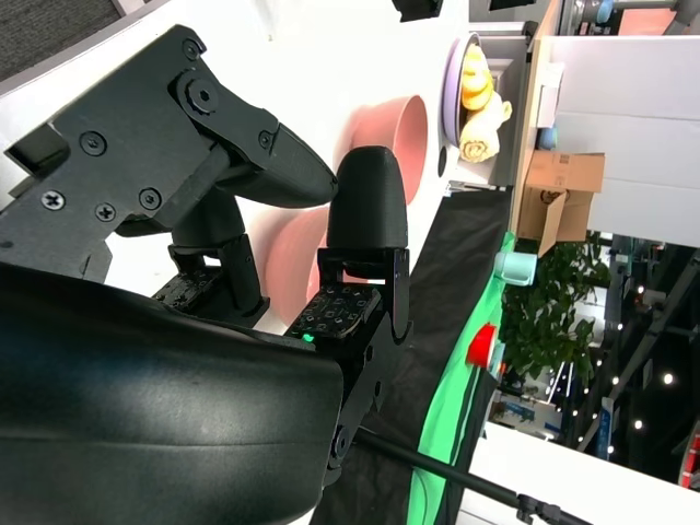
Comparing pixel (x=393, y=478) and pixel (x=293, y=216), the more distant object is pixel (x=393, y=478).
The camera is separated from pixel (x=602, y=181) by one hundred eighty-three centimetres.
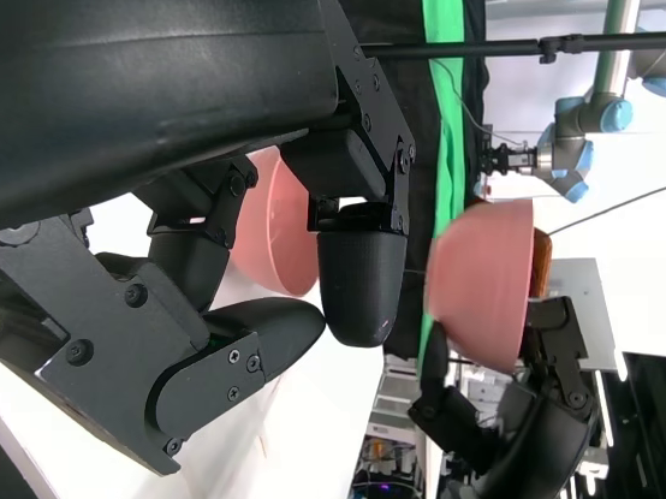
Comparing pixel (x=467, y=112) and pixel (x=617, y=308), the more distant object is pixel (x=617, y=308).
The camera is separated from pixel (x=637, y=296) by one hundred ninety-seven centimetres.
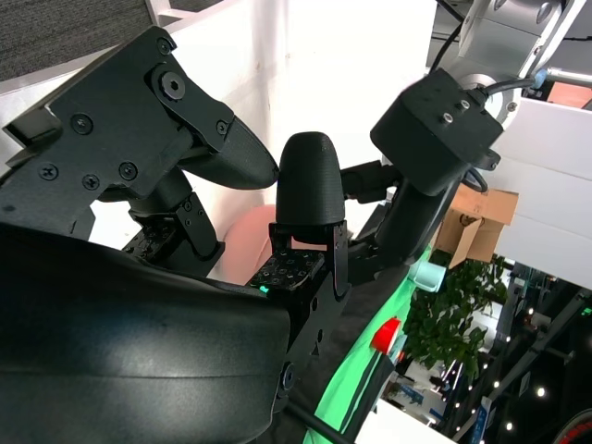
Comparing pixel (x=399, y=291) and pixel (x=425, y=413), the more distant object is pixel (x=425, y=413).
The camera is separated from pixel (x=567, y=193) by one hundred ninety-two centimetres.
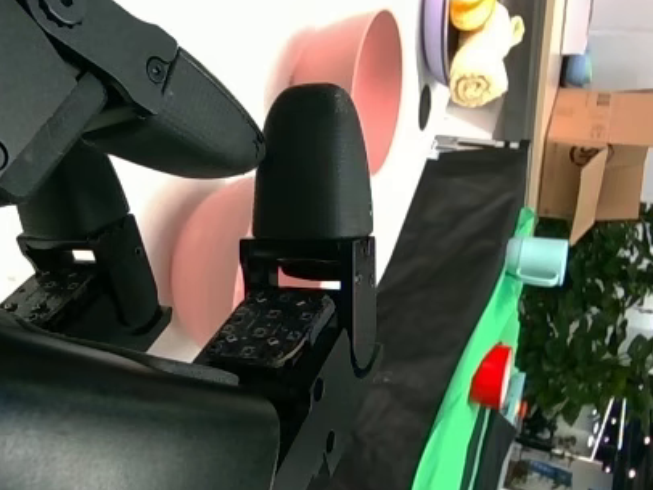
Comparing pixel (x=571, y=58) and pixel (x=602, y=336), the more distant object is pixel (x=602, y=336).
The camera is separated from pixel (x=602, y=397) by three hundred thirty-nine centimetres.
